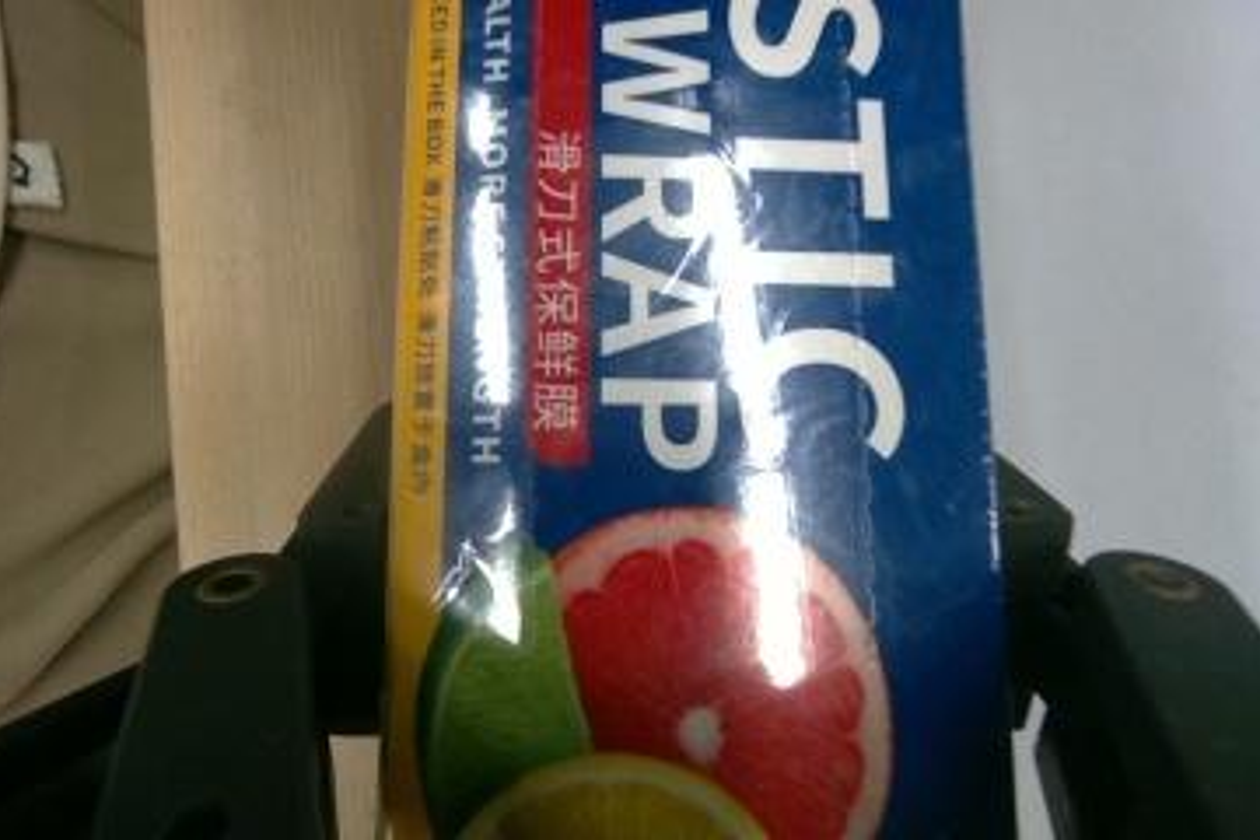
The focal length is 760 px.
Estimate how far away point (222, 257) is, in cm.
18.3
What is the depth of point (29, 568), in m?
0.175
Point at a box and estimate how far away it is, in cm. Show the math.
Location: (708, 351)
Opposite edges: (393, 420), (988, 420)
Apparent size = 988 - 393 = 595 px
Actual size ≈ 5.8 cm
Distance = focal length · actual size / apparent size = 760 · 5.8 / 595 = 7.4 cm
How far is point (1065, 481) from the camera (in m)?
0.168
